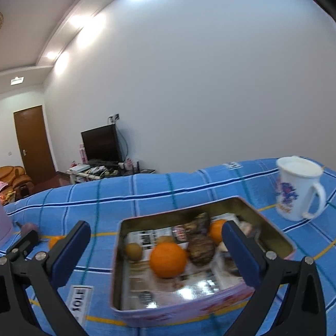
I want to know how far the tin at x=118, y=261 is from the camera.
15.6cm.
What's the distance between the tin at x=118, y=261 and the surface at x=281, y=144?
120.0cm.
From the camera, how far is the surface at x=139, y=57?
130.8cm.
